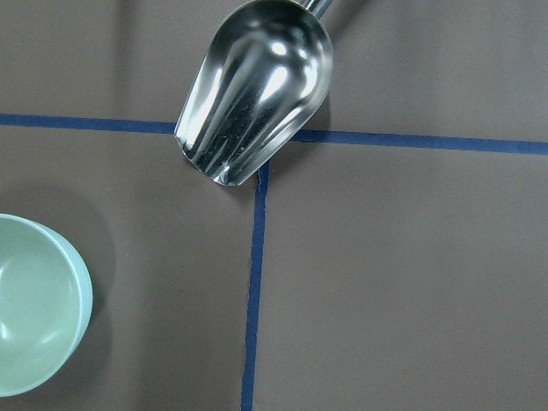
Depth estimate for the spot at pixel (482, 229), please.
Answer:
Its depth is about 332 millimetres.
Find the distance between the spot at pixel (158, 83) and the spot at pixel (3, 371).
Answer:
About 269 millimetres, straight-line.
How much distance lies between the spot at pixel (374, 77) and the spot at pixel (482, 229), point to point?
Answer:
roughly 154 millimetres
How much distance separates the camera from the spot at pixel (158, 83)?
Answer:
353 millimetres.
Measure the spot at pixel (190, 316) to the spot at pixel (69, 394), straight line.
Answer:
Somewhere around 130 millimetres.
